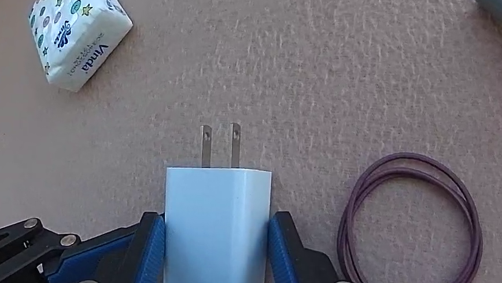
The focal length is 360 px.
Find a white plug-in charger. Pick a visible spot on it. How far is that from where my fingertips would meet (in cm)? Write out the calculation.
Where the fingertips would meet: pixel (217, 229), depth: about 12.9 cm
White plug-in charger: pixel (217, 210), depth: about 11.4 cm
Ahead = object depth - fingertip depth = 11.4 - 12.9 = -1.5 cm
Right of the fingertips: about 0.0 cm
Down from the fingertips: about -1.1 cm
Total distance = sqrt(ahead^2 + right^2 + down^2) = sqrt((-1.5)^2 + 0.0^2 + (-1.1)^2) = 1.9 cm
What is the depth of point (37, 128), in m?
0.221
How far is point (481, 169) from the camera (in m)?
0.092
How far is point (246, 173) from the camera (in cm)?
11.3
